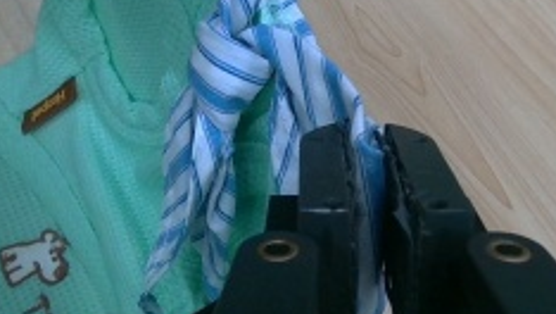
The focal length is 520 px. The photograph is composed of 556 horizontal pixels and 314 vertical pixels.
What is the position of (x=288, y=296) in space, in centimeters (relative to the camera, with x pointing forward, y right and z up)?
(6.1, 0.1, -1.6)

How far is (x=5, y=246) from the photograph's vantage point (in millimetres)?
206

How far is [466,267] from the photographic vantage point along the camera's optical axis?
67 millimetres

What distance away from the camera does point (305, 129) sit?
0.313 ft

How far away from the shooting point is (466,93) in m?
0.269

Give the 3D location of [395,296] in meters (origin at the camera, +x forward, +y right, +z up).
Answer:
(0.082, 0.019, -0.022)

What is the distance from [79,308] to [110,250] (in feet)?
0.075

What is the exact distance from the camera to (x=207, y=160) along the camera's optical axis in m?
0.101

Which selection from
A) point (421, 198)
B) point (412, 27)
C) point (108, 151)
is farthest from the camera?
point (412, 27)

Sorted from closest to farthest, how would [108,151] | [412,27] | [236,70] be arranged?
[236,70]
[108,151]
[412,27]

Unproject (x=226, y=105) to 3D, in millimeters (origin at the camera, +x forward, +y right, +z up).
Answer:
(97, -9, 10)

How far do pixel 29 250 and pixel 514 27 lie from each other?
27.2 centimetres

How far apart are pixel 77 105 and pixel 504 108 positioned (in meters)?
0.211

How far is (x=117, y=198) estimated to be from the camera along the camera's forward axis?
8.29 inches

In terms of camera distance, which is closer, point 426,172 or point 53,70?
point 426,172

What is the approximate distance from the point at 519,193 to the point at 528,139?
3.3 cm

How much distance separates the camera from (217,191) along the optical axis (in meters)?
0.108

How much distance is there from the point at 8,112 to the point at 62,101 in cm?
2.4

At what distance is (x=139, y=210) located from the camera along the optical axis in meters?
0.211

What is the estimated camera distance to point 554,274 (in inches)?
2.44

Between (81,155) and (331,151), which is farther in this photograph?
(81,155)

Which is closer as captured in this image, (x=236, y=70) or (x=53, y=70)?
(x=236, y=70)
